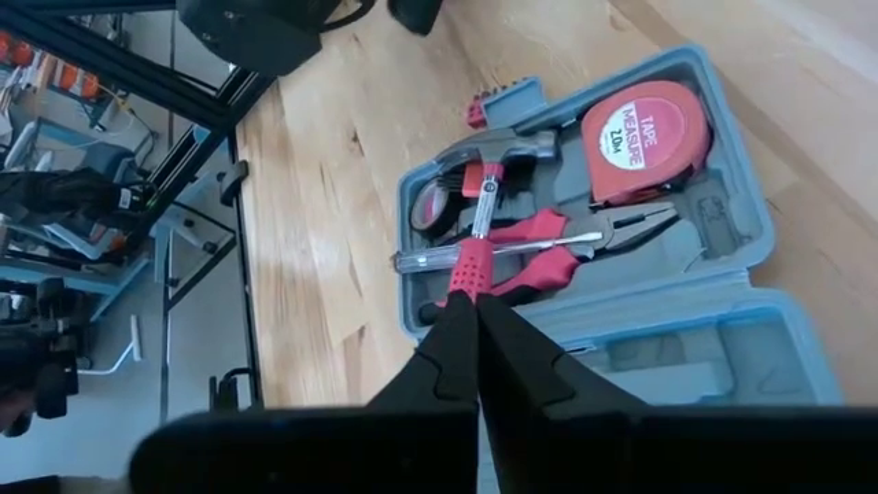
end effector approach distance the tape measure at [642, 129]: 13.6 cm
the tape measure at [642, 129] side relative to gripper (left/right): right
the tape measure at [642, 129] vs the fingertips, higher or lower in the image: higher
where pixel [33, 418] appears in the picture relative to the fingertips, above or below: below
